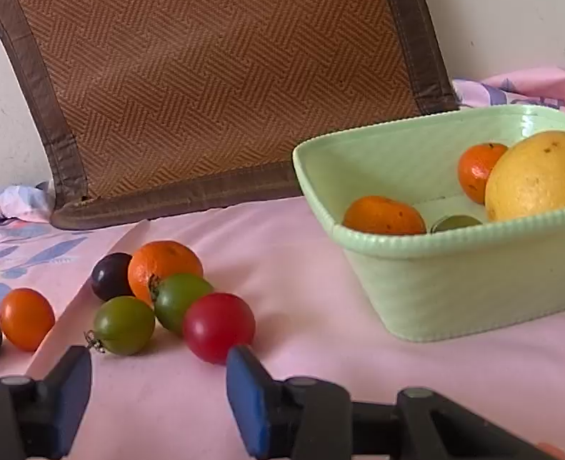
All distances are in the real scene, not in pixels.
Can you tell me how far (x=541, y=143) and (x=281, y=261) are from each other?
0.505ft

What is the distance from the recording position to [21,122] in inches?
19.47

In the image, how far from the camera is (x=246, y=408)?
10.5 cm

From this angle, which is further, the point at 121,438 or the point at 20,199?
the point at 20,199

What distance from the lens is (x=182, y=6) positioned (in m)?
0.438

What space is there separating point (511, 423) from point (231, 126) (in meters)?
0.377

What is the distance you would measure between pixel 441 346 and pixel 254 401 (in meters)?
0.124

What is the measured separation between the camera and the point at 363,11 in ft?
1.411

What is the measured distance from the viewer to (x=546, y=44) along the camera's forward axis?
46.4cm

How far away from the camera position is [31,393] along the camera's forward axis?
8.9 cm

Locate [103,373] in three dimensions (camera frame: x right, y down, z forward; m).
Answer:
(-0.077, 0.064, 0.220)

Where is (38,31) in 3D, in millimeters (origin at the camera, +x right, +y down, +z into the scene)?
(-224, -193, 446)

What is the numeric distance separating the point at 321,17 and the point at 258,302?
282 millimetres

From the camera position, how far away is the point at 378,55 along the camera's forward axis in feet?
1.463

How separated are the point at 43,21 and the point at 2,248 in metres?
0.221

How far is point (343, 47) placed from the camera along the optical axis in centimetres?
44.4

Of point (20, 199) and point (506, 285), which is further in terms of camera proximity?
point (20, 199)

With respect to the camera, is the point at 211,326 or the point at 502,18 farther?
the point at 502,18

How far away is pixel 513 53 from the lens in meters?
0.469

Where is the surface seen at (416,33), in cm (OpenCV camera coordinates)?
(12.5, -16.9, 43.9)

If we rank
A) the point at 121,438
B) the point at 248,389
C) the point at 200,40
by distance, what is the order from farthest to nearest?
the point at 200,40 > the point at 121,438 > the point at 248,389

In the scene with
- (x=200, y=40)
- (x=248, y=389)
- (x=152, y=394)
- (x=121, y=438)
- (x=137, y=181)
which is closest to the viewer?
(x=248, y=389)

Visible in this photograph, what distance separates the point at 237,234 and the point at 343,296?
4.41 inches
